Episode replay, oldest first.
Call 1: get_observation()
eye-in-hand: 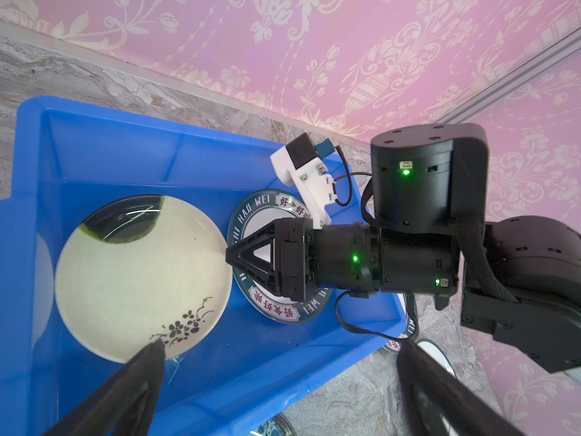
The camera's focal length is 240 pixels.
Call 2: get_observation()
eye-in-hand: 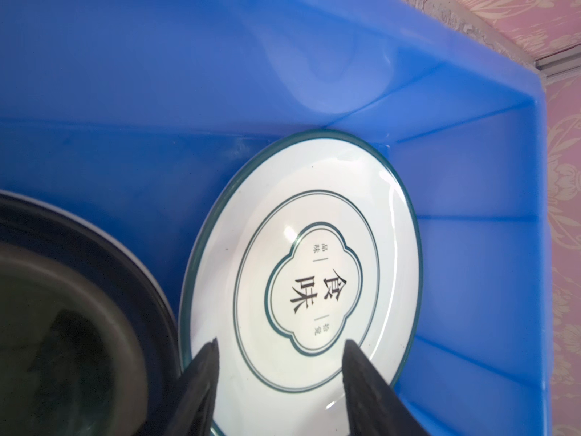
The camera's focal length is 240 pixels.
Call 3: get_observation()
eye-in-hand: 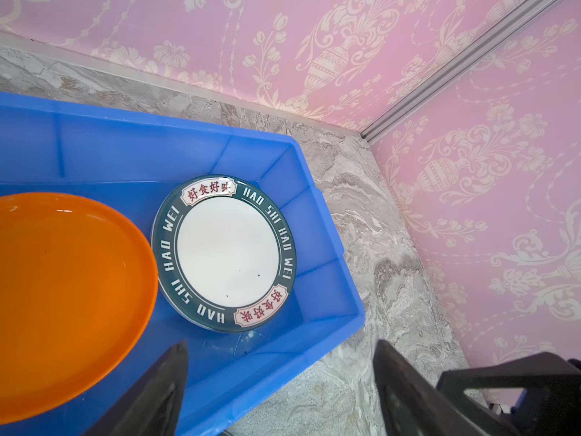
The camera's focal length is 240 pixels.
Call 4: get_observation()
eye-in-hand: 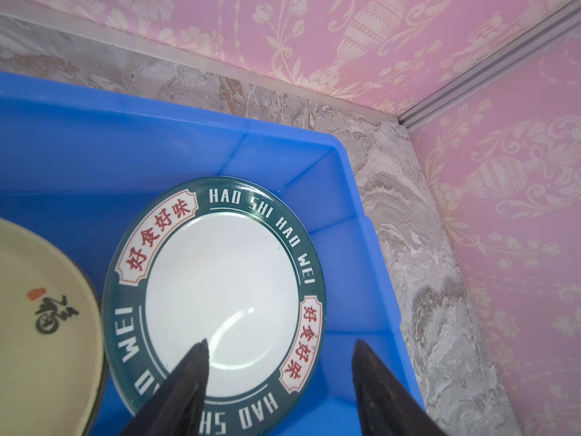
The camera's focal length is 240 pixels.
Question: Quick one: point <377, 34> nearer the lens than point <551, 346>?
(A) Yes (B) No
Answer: A

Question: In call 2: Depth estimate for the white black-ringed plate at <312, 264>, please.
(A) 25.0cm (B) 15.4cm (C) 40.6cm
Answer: B

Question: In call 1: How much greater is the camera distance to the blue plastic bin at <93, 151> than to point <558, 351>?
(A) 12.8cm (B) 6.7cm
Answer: B

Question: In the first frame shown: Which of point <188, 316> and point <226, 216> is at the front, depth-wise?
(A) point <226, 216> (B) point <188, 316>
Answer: B

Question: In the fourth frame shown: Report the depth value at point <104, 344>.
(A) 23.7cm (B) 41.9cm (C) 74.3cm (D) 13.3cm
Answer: D

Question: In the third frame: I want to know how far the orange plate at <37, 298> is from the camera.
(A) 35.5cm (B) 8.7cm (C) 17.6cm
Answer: C

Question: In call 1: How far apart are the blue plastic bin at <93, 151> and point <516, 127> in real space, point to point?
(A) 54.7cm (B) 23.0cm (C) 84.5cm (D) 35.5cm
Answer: C

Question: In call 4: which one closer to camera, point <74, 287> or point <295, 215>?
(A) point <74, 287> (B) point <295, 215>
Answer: A

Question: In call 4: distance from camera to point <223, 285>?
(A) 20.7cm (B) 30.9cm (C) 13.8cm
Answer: A

